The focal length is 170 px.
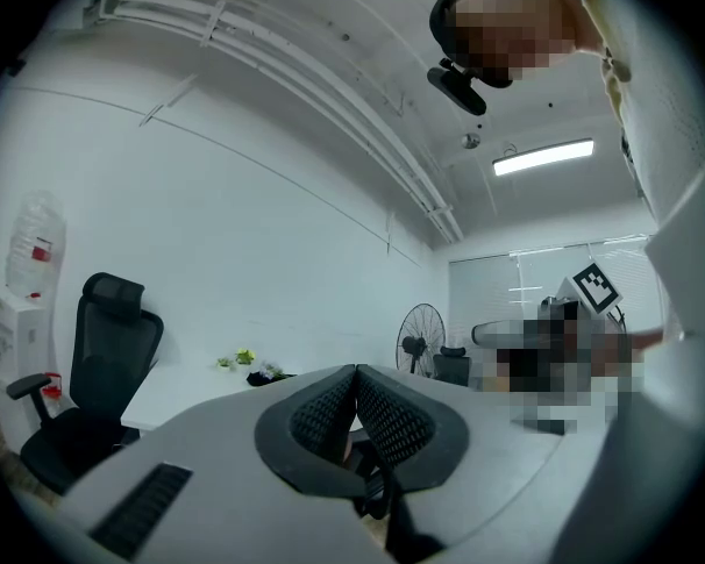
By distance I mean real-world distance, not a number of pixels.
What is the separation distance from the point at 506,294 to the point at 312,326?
3.110 meters

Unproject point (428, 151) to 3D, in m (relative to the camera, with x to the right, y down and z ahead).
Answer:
(1.216, -2.100, 2.293)

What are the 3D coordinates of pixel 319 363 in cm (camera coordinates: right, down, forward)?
(-30.2, 74.0, 149.7)

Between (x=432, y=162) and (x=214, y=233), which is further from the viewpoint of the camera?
(x=432, y=162)

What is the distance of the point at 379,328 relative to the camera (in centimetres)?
211.7

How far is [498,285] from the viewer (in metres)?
2.540

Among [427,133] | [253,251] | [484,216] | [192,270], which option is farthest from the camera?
[484,216]

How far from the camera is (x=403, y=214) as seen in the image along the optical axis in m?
2.910

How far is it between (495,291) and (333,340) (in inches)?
112.69

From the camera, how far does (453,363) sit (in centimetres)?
240.1

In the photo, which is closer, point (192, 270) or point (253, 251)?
point (192, 270)

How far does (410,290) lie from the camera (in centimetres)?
271.1

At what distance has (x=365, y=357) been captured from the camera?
1.916 metres

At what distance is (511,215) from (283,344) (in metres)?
4.172

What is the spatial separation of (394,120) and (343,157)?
93.6 centimetres

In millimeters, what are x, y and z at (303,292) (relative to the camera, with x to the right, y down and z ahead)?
(-424, 90, 1474)

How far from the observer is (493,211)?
281.0cm

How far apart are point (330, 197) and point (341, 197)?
165 mm

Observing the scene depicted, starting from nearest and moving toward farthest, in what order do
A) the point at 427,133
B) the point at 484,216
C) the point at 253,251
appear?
the point at 253,251, the point at 427,133, the point at 484,216

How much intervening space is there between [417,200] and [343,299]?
185.8cm

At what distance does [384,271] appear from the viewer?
230.4cm

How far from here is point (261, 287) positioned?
1.231 metres

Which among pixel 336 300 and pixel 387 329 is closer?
pixel 336 300
